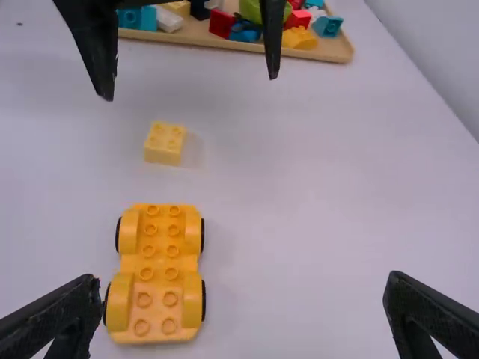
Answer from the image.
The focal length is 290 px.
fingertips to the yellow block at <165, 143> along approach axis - 18.4 centimetres
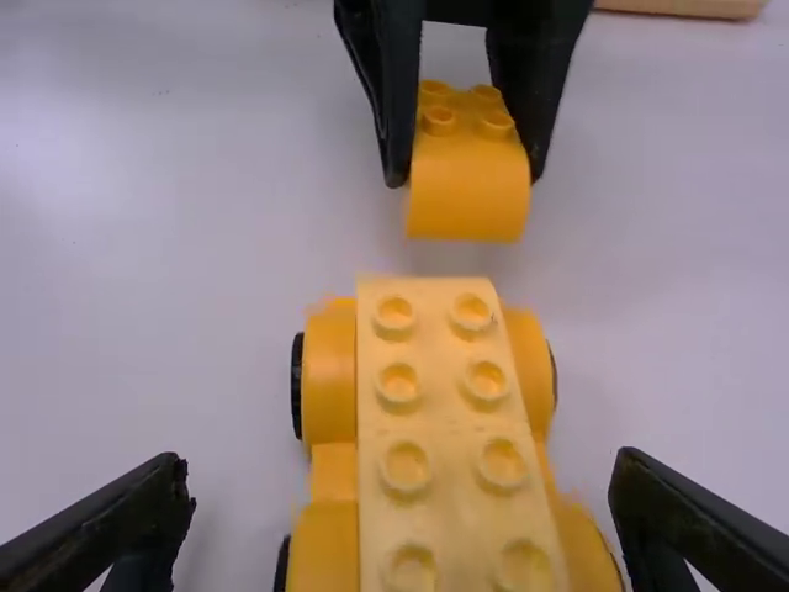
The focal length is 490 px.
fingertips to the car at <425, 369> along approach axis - 1.0 centimetres
